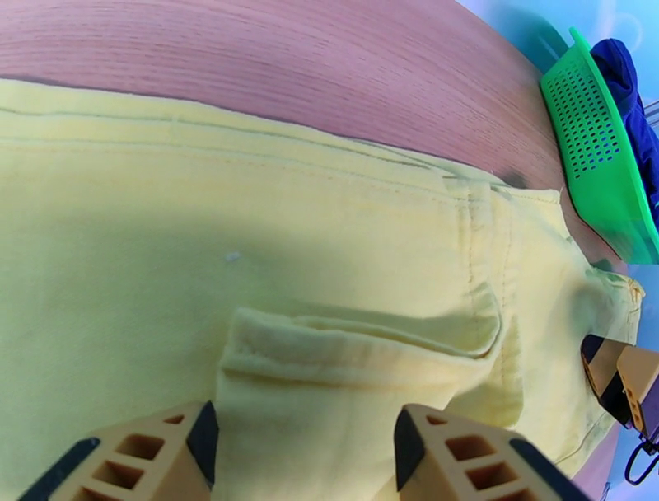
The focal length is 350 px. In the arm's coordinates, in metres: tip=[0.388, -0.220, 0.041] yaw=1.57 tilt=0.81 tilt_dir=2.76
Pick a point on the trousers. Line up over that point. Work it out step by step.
Trousers: at (288, 230)
Spot straight below the gripper: (291, 408)
Gap right in the image ≈ 0.000 m
Gap up in the image ≈ 0.066 m
Image right, in the arm's axes = (cos(yaw), sin(yaw)) = (cos(1.57), sin(1.57)) = (0.001, 1.000)
Image up, in the arm's axes = (-sin(yaw), cos(yaw)) = (-1.000, 0.001)
Move = gap right × image right + gap up × image up = 0.000 × (0.001, 1.000) + 0.066 × (-1.000, 0.001) = (-0.066, 0.000) m
Goal = tip + move = (0.388, -0.220) + (-0.066, 0.000) = (0.322, -0.220) m
Length of the move = √((-0.066)² + 0.000²) = 0.066 m
Lined up to begin with (within 0.02 m)? 0.066 ≥ 0.02, so no
